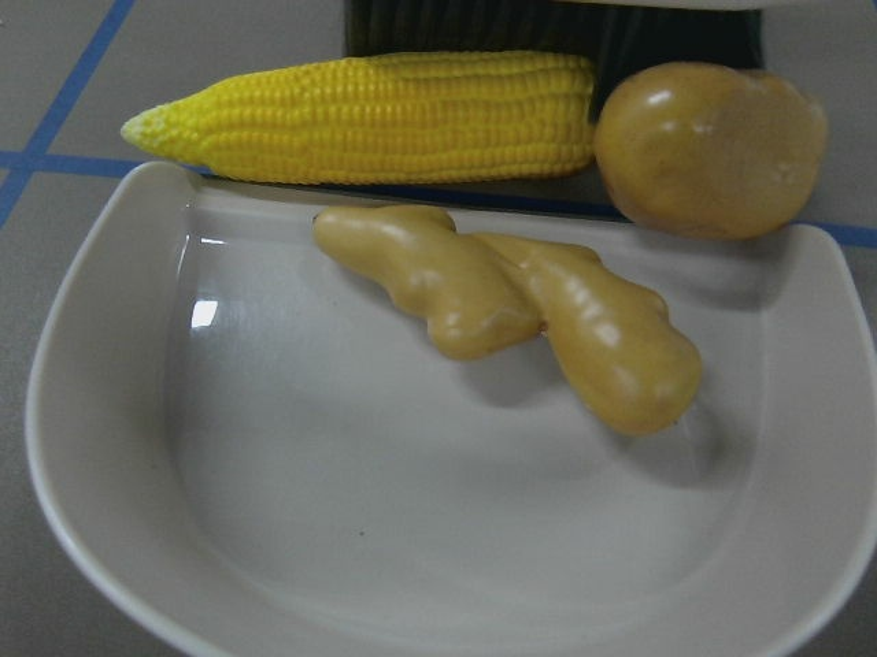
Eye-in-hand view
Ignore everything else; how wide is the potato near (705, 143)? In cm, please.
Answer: around 7.2 cm
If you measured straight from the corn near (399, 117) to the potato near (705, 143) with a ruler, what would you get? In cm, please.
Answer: around 10.2 cm
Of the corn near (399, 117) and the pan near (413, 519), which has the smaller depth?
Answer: the pan
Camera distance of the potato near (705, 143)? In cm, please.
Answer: around 19.2 cm
